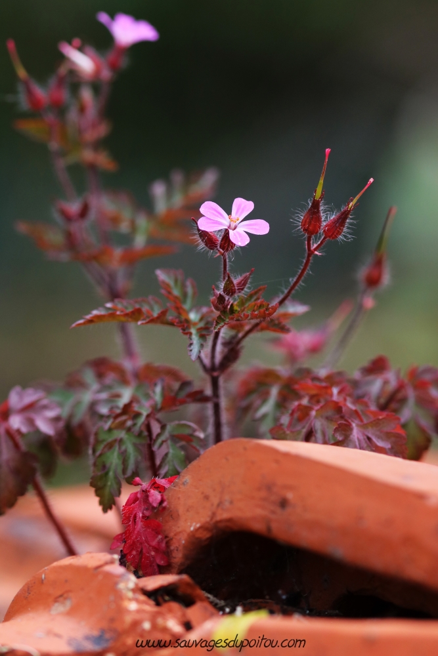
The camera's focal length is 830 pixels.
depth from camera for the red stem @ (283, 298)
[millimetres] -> 200 mm or so.
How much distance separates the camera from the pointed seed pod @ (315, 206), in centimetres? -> Somewhere near 19.0 cm.
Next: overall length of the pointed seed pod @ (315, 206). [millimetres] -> It's about 21 mm long.
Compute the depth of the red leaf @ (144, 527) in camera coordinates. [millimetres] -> The camera is 186 mm from the red leaf @ (144, 527).
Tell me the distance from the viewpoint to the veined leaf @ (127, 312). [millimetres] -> Approximately 199 mm.
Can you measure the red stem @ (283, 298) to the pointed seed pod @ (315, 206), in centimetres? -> Estimated: 2.4 cm.
